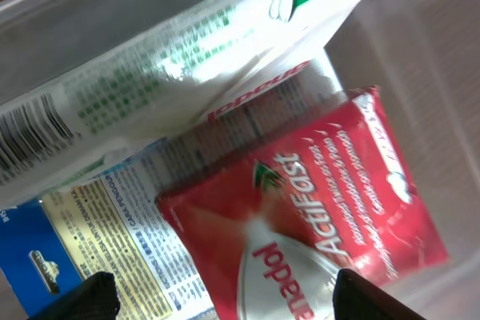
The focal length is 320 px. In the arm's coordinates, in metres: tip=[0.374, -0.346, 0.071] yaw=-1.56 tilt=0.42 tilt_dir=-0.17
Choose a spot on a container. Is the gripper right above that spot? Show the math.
Container: at (435, 48)
Going straight down, the gripper lands at: (205, 230)
Error right in the image ≈ 0.129 m
Error up in the image ≈ 0.102 m
Image right, in the arm's axes = (cos(yaw), sin(yaw)) = (cos(-1.56), sin(-1.56)) = (0.011, -1.000)
Image up, in the arm's axes = (-sin(yaw), cos(yaw)) = (1.000, 0.011)
Move = error right × image right + error up × image up = 0.129 × (0.011, -1.000) + 0.102 × (1.000, 0.011) = (0.103, -0.128) m
Target = tip + move = (0.374, -0.346) + (0.103, -0.128) = (0.477, -0.474) m
Distance to move = √(0.103² + (-0.128)²) = 0.164 m
Lined up (within 0.02 m)? 0.164 ≥ 0.02, so no
